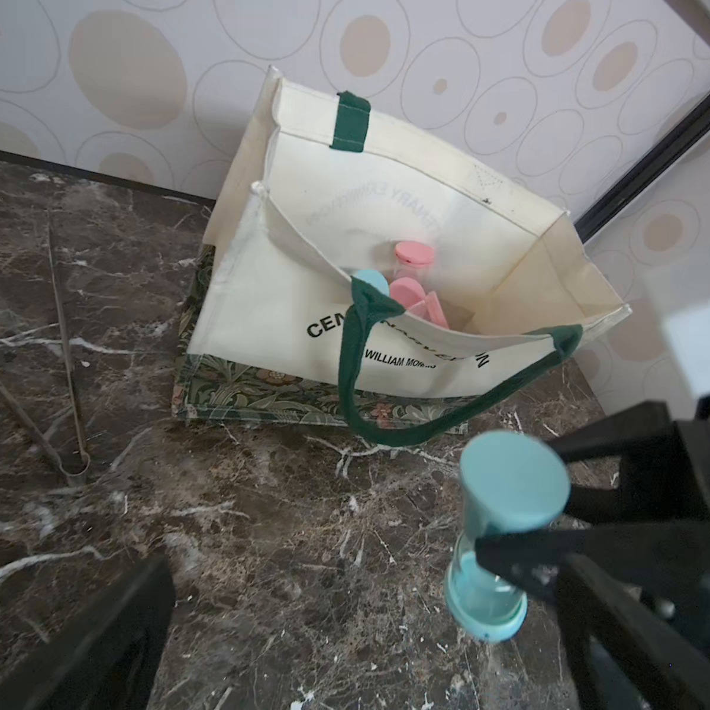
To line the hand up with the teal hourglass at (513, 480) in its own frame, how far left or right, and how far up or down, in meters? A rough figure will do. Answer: 0.06 meters to the right, 0.03 meters down
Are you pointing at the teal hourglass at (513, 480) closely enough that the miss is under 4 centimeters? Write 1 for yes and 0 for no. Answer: 0
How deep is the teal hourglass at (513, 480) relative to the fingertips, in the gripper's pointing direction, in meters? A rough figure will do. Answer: About 0.06 meters
